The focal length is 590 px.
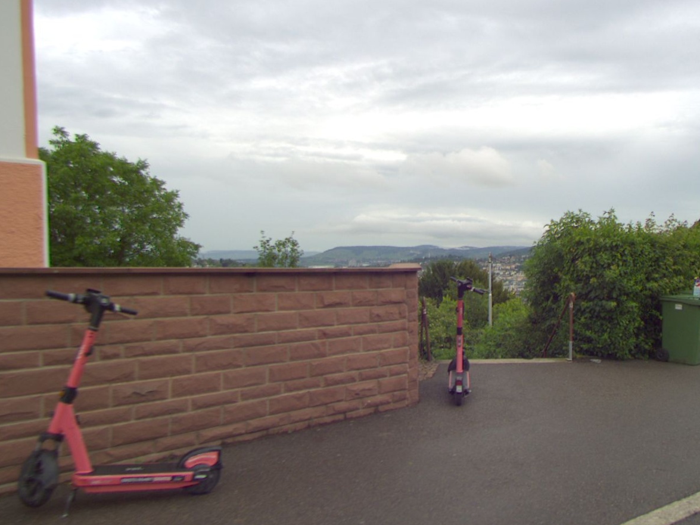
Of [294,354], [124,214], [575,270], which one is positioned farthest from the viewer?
[124,214]

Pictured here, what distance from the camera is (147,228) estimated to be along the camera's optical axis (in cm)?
2559

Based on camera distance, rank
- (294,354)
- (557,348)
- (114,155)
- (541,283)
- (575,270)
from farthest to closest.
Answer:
(114,155)
(541,283)
(557,348)
(575,270)
(294,354)

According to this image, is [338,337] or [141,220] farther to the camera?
[141,220]

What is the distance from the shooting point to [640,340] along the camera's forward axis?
8580 mm

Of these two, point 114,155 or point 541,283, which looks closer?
point 541,283

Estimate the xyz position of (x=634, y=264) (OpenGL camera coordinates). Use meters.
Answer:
(4.21, -0.03, -8.38)

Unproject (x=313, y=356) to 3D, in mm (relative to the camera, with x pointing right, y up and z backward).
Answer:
(-305, -798, -5234)

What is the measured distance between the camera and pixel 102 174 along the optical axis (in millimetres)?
26153

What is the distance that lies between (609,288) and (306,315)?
17.0 ft

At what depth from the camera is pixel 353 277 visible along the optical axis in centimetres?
557

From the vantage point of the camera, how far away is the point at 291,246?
106 feet

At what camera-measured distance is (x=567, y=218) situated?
10.5 m

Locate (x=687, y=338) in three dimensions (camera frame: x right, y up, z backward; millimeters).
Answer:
(4991, -1086, -8272)

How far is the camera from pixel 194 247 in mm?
30321

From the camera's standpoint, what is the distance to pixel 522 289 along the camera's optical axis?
10791 millimetres

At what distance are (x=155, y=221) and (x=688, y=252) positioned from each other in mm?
22195

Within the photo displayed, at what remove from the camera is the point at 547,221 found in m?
10.9

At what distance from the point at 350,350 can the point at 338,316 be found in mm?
348

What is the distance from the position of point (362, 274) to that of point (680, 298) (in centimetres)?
551

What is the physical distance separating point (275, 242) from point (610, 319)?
1026 inches

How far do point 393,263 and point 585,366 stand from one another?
3315 millimetres

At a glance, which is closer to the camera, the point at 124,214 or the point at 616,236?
the point at 616,236
